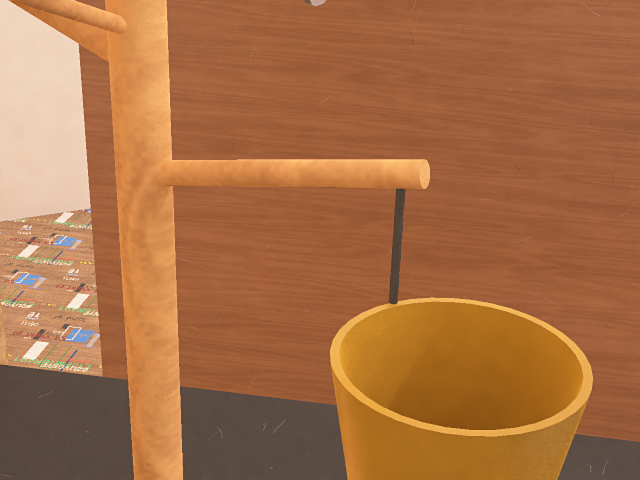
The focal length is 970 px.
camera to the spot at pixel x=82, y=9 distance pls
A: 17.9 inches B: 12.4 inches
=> B: 12.4 inches
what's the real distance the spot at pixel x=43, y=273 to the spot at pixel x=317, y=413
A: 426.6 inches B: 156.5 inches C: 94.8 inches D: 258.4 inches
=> C: 94.8 inches
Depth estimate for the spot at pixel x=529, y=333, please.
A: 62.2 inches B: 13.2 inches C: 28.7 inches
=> B: 13.2 inches
